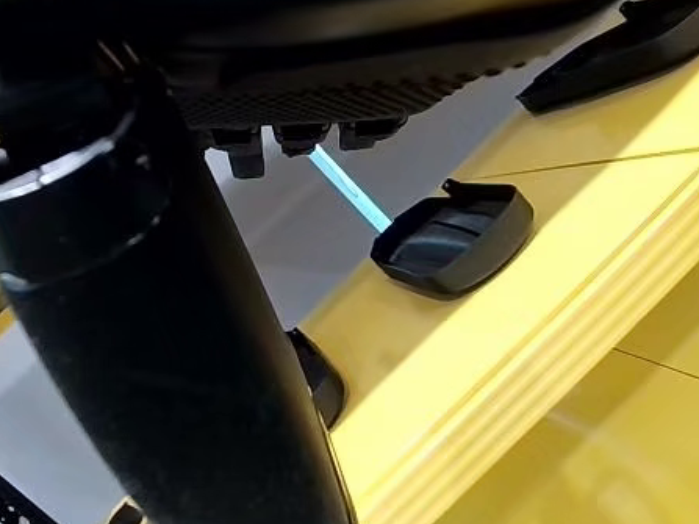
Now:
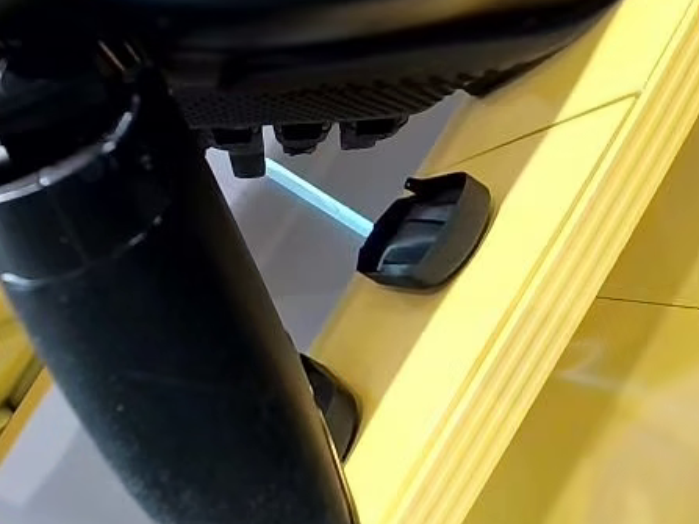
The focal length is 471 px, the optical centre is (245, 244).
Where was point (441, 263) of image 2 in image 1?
[467, 273]
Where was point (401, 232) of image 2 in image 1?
[422, 232]
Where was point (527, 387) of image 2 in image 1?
[527, 414]
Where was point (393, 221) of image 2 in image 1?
[416, 219]
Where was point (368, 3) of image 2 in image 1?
on the gripper
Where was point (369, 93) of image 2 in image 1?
on the gripper
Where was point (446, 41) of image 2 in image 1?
on the gripper
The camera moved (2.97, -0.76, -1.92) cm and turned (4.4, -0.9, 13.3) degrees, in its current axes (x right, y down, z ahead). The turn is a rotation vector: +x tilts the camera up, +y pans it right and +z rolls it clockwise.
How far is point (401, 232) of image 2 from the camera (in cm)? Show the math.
Match in image 1: (422, 232)
Lens distortion: small
With the camera's turn undone = (422, 232) rotated by (-4.4, 0.9, -13.3) degrees = (427, 226)
Parallax in x = 427 - 401 = 26 px
Pixels from centre = 427 - 245 = 182 px
Depth = (focal length * move right - pixels from centre * move ahead) / parallax = (471 * 2.97 - 182 * (-1.92)) / 26 = (1398.87 - (-349.44)) / 26 = 1748.31 / 26 = 67.2 cm
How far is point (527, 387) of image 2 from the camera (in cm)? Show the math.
Match in image 1: (527, 414)
Lens distortion: small
With the camera's turn undone = (527, 414) rotated by (-4.4, 0.9, -13.3) degrees = (582, 384)
Parallax in x = 582 - 527 = 55 px
Pixels from centre = 582 - 245 = 337 px
Depth = (focal length * move right - pixels from centre * move ahead) / parallax = (471 * 2.97 - 337 * (-1.92)) / 55 = (1398.87 - (-647.04)) / 55 = 2045.91 / 55 = 37.2 cm
